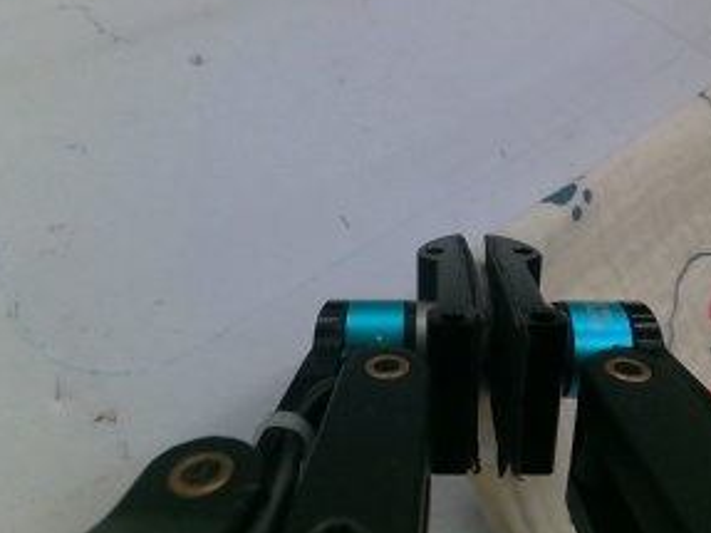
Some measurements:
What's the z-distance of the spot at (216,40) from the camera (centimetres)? 23.2 centimetres
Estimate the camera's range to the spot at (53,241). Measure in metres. 0.173 metres
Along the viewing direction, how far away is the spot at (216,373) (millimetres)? 147 millimetres
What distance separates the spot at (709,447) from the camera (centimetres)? 5.3 centimetres
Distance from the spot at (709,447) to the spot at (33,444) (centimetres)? 14.4 centimetres
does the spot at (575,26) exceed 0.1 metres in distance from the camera yes
